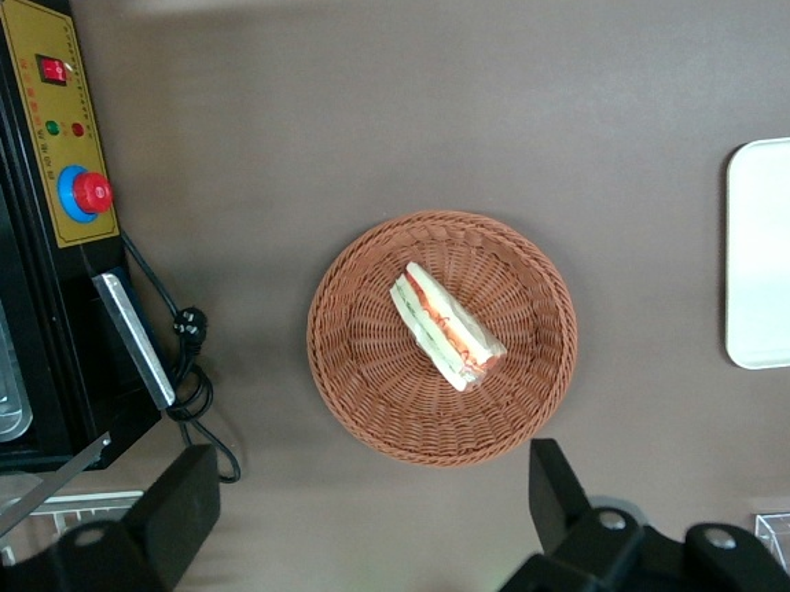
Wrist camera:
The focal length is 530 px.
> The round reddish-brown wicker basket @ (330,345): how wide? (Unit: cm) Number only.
29
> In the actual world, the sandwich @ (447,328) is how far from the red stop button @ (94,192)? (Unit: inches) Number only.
15
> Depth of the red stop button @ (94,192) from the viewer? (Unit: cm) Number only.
54
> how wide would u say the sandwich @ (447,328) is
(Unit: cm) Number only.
6
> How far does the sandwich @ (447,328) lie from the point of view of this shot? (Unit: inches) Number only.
21
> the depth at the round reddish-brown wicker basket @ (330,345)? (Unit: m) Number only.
0.59
